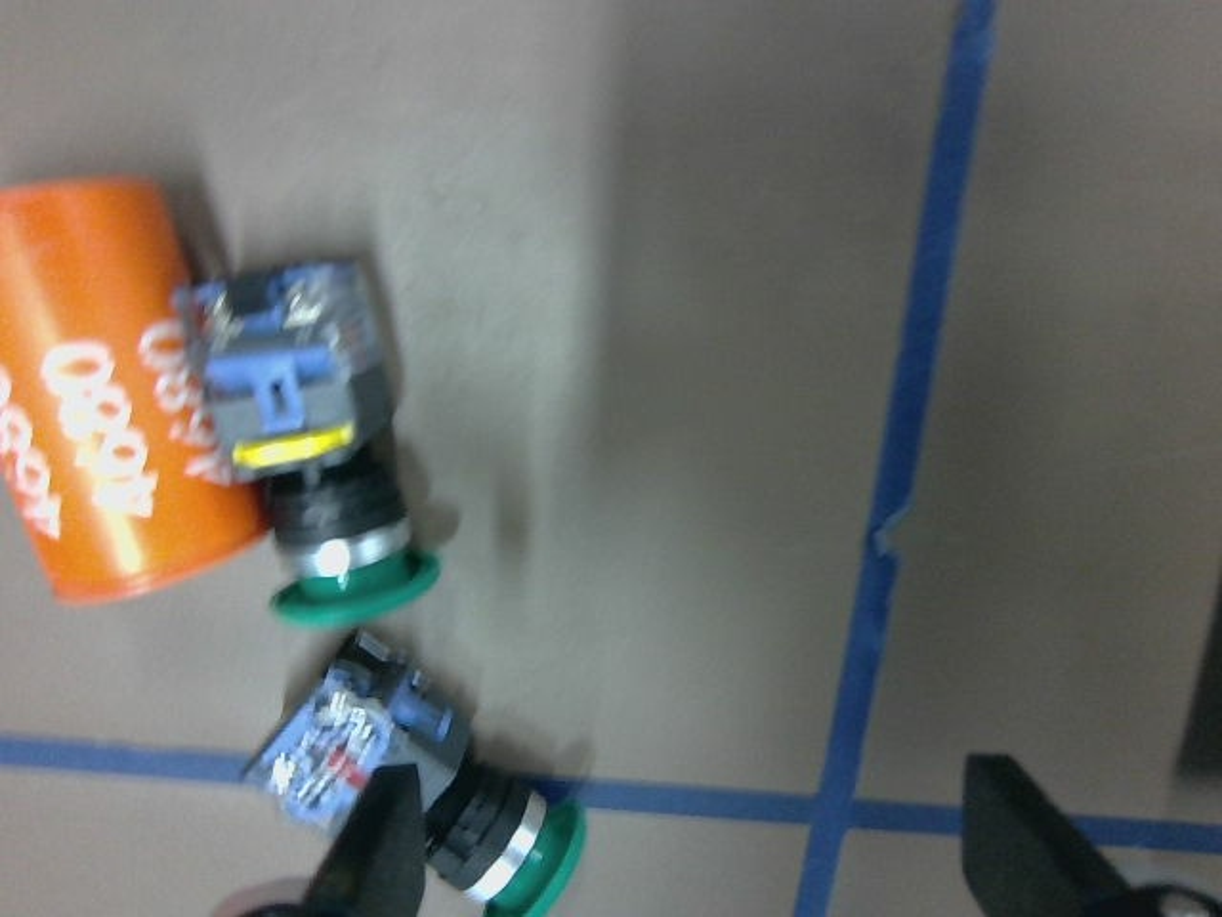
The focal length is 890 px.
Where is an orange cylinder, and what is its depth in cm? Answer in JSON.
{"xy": [128, 501], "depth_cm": 17.7}
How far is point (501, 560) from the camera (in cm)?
22.5
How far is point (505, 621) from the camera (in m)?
0.229
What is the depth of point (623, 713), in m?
0.238
